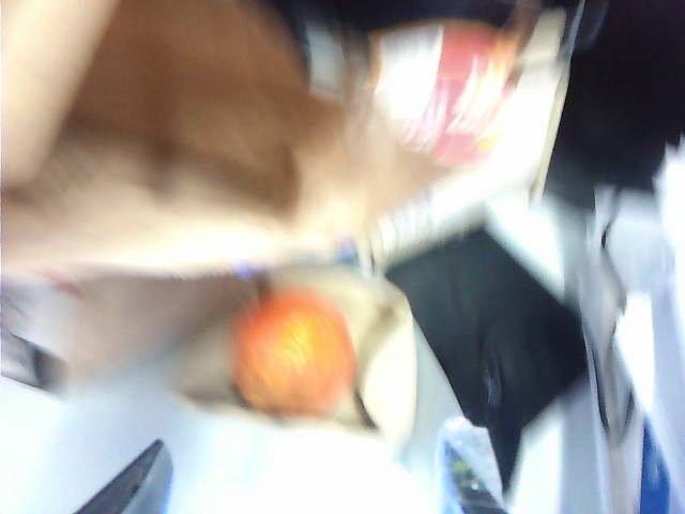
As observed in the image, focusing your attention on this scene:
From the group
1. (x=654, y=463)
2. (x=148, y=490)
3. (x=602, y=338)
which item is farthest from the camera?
(x=602, y=338)

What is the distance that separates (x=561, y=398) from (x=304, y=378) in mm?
210

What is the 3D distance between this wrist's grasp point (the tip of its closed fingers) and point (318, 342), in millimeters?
190

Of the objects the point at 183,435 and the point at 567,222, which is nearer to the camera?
the point at 183,435

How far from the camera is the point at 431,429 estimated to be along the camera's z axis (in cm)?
33.7

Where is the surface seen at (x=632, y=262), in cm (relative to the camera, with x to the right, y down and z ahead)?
(22.4, 0.6, 38.7)

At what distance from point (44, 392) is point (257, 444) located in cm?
13.9

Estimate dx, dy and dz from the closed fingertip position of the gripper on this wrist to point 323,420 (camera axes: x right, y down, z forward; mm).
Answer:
(-7, 66, 210)

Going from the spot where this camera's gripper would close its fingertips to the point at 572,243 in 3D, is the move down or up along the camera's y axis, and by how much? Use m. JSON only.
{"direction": "up", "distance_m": 0.048}

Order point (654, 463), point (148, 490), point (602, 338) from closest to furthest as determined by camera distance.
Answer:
1. point (148, 490)
2. point (654, 463)
3. point (602, 338)

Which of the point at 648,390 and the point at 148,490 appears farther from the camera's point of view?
the point at 648,390

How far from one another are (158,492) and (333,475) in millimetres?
241

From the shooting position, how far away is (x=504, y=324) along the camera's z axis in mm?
396

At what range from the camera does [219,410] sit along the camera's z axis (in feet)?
1.055

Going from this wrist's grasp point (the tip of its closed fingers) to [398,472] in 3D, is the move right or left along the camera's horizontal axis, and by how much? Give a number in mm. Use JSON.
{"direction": "right", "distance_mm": 41}

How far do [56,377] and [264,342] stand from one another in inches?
5.50

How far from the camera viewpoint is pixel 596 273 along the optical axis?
1.373 ft

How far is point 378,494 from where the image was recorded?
30.8cm

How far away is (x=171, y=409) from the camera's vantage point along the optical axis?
1.044 ft

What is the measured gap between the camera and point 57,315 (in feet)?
0.932

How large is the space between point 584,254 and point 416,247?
15.8cm

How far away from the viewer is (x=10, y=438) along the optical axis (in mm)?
295

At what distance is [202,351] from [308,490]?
0.113 metres

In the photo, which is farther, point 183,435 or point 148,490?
point 183,435

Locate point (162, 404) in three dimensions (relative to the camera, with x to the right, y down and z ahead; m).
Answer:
(-0.122, 0.097, 0.319)

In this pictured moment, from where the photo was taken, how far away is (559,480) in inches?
13.25

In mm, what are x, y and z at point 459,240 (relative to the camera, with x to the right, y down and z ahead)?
(99, -13, 434)
